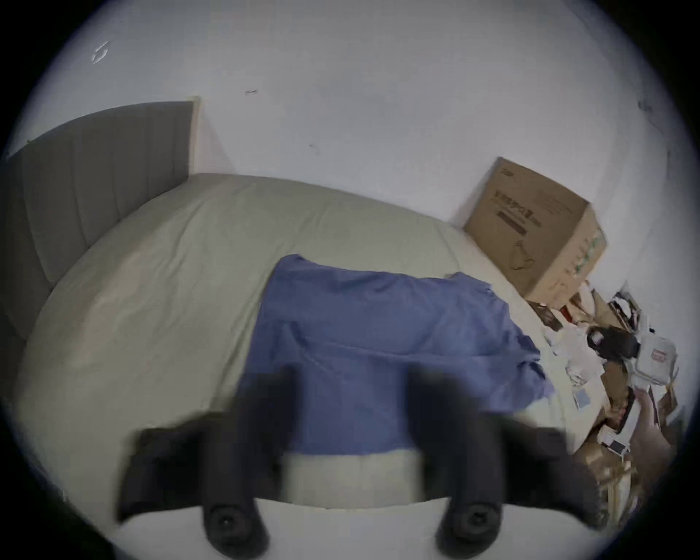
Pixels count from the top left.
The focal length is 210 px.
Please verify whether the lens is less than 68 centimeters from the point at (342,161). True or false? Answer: false
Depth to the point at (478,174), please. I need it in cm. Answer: It's about 92.4 centimeters away.
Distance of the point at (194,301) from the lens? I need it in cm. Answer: About 27.4 centimeters.
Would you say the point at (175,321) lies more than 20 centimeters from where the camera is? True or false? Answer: true
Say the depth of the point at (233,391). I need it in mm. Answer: 205 millimeters from the camera.
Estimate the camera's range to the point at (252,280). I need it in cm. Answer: It's roughly 35.2 centimeters from the lens.
